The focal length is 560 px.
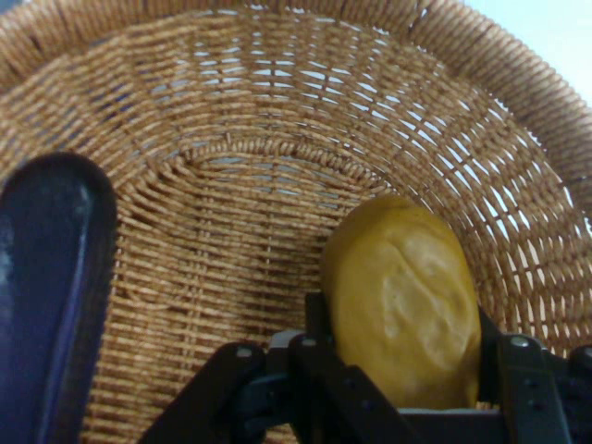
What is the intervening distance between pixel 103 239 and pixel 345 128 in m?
0.11

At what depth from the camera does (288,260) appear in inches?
9.33

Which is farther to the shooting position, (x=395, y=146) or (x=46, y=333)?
(x=395, y=146)

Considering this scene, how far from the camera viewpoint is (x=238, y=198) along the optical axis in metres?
0.24

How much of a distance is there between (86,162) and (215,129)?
0.188 feet

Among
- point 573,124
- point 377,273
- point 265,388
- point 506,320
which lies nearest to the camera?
point 265,388

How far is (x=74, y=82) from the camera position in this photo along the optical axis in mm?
211

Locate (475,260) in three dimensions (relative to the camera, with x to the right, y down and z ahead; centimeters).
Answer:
(7.4, 1.6, 23.3)

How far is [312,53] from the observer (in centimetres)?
22.3

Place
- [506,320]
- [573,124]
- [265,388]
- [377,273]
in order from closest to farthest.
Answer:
1. [265,388]
2. [377,273]
3. [573,124]
4. [506,320]

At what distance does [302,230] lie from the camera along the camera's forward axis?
0.791 feet

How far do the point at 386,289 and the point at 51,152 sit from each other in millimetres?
145

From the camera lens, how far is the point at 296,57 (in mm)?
225

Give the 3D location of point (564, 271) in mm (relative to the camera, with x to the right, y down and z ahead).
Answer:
(96, 18, 202)

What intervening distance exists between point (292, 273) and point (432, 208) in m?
0.07

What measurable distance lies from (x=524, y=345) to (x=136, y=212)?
164mm

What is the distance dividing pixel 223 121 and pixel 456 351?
0.14 meters

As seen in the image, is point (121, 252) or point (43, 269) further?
point (121, 252)

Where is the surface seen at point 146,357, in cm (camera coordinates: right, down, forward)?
(-6.0, 5.5, 22.5)

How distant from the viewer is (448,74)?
0.21 meters

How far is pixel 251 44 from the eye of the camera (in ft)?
0.73

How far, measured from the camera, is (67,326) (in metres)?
0.19

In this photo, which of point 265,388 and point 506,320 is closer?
point 265,388
